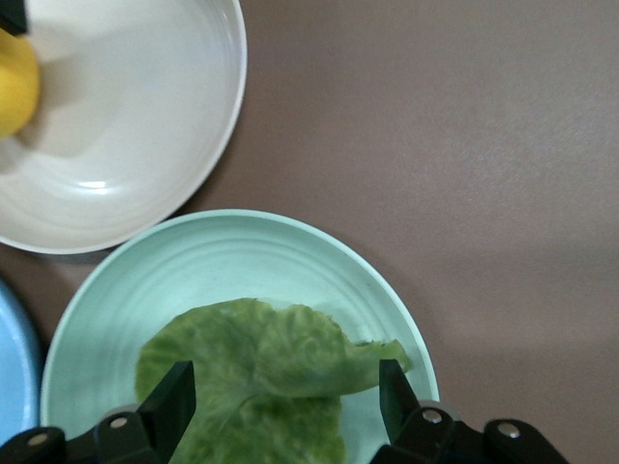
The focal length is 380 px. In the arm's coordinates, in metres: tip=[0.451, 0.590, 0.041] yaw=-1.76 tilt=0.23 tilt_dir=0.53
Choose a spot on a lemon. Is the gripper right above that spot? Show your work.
Lemon: at (20, 81)
Where the gripper would land: (291, 363)
Error right in the picture ≈ -0.145 m
Error up in the picture ≈ 0.144 m
Picture right, in the arm's axes = (cos(yaw), sin(yaw)) = (cos(-1.76), sin(-1.76)) = (-0.188, -0.982)
Picture up, in the arm's axes = (-sin(yaw), cos(yaw)) = (0.982, -0.188)
Move = error right × picture right + error up × picture up = -0.145 × (-0.188, -0.982) + 0.144 × (0.982, -0.188) = (0.169, 0.115) m
Target = tip + move = (0.451, 0.590) + (0.169, 0.115) = (0.620, 0.705) m
Length of the move = √(0.169² + 0.115²) = 0.204 m
Lined up (within 0.02 m)? 0.204 ≥ 0.02, so no
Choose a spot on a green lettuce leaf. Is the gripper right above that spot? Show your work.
Green lettuce leaf: at (274, 369)
Where the gripper would land: (291, 363)
Error right in the picture ≈ -0.008 m
Error up in the picture ≈ -0.004 m
Picture right, in the arm's axes = (cos(yaw), sin(yaw)) = (cos(-1.76), sin(-1.76)) = (-0.188, -0.982)
Picture up, in the arm's axes = (-sin(yaw), cos(yaw)) = (0.982, -0.188)
Move = error right × picture right + error up × picture up = -0.008 × (-0.188, -0.982) + (-0.004) × (0.982, -0.188) = (-0.002, 0.009) m
Target = tip + move = (0.451, 0.590) + (-0.002, 0.009) = (0.449, 0.599) m
Length of the move = √((-0.002)² + 0.009²) = 0.009 m
Lined up (within 0.02 m)? 0.009 < 0.02, so yes
